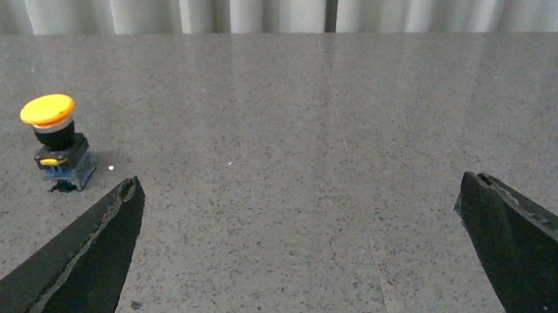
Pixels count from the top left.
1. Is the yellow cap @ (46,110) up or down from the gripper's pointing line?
down
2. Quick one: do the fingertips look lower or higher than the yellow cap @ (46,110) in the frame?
lower
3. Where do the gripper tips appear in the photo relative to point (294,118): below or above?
below
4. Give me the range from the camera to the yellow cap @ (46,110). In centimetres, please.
30.0
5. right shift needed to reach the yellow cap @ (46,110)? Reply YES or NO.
NO
